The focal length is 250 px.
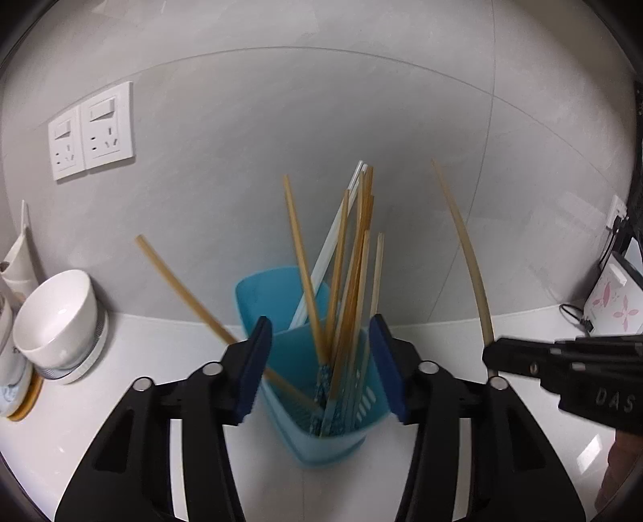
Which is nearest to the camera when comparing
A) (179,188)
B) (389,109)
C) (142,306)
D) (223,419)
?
(223,419)

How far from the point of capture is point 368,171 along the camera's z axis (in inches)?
8.38

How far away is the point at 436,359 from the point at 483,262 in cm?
15.1

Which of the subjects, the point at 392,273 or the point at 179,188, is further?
the point at 392,273

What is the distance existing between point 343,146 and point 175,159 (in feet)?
0.539

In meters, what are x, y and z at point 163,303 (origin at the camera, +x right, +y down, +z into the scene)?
(-0.223, 0.057, 0.302)

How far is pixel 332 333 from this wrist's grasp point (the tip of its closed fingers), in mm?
60

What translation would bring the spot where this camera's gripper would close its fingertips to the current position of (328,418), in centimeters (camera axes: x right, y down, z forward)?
(0.7, 8.5, 3.5)

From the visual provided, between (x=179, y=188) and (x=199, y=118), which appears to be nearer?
(x=199, y=118)

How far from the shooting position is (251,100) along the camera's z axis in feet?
0.586

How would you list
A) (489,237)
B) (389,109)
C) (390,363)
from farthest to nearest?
(489,237) → (389,109) → (390,363)

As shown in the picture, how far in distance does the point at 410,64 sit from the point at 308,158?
0.456 ft

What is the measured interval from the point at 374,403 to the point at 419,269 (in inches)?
7.12

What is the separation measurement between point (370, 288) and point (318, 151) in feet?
0.577

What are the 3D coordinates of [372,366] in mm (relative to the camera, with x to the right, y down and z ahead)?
(40, 78, 174)

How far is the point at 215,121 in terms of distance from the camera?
0.185m

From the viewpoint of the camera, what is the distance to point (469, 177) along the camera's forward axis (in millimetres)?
228

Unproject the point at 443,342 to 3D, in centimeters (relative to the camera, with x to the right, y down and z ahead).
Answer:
(18.7, 11.8, 32.4)

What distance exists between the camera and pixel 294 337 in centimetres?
18.3

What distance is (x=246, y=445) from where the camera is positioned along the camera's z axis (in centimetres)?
19.5

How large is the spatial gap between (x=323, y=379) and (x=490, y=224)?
27.4 cm

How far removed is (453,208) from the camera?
0.241m

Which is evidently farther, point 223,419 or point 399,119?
point 399,119

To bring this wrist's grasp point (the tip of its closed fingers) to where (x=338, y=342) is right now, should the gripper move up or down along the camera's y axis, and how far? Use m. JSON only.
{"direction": "down", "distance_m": 0.025}

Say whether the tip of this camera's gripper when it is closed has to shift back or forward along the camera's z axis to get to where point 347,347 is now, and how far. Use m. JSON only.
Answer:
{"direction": "forward", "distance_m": 0.048}

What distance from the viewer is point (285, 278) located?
0.235m

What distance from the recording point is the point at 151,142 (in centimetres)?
18.5
